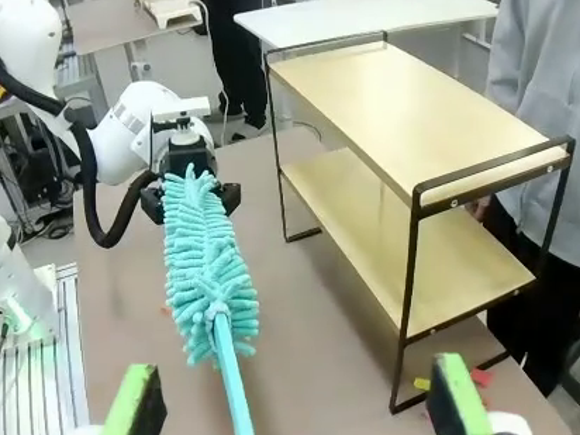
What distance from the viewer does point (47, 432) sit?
78.3 centimetres

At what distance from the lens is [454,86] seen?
0.63 m

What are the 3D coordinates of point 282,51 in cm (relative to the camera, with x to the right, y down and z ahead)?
(-1.0, -25.3, 74.6)

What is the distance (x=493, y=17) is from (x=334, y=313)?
1.82m

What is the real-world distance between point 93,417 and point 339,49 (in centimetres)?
68.8

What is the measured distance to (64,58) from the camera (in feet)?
8.13

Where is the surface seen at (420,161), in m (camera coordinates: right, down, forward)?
(0.130, -0.056, 0.492)

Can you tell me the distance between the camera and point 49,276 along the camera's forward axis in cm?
109.6

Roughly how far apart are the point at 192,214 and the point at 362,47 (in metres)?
0.42

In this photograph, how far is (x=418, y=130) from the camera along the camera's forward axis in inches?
21.22

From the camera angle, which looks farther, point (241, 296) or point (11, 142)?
point (11, 142)

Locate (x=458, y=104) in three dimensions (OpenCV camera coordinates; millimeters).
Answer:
(203, -135, 580)

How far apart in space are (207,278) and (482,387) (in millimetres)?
442

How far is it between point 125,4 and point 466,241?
266.1 cm

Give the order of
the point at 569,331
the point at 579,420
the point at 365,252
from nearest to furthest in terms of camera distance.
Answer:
the point at 365,252
the point at 569,331
the point at 579,420

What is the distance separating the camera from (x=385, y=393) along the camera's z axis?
0.67 meters

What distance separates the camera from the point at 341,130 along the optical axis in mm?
550

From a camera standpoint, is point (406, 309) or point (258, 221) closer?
point (406, 309)

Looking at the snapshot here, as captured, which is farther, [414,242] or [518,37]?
[518,37]

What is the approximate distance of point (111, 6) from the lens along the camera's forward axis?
2.72m

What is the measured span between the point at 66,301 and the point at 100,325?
0.29 m

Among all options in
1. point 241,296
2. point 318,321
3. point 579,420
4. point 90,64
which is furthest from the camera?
point 90,64

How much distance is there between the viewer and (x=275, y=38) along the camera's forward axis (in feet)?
6.28
